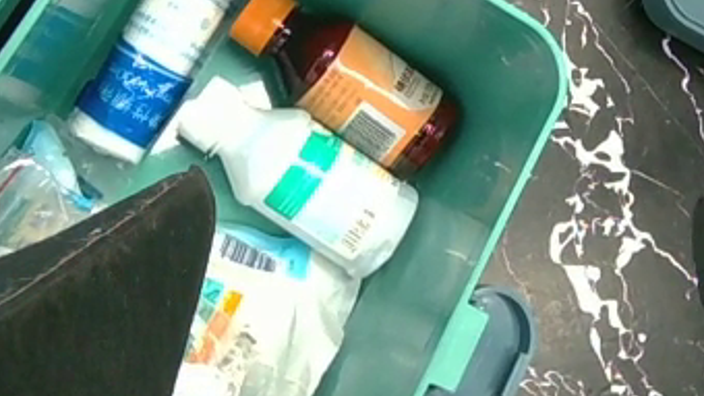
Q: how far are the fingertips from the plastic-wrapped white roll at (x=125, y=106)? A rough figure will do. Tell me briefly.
Looks like 208mm.

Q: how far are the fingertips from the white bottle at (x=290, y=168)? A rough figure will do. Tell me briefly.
Looks like 182mm.

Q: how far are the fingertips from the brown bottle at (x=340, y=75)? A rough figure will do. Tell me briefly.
Looks like 190mm.

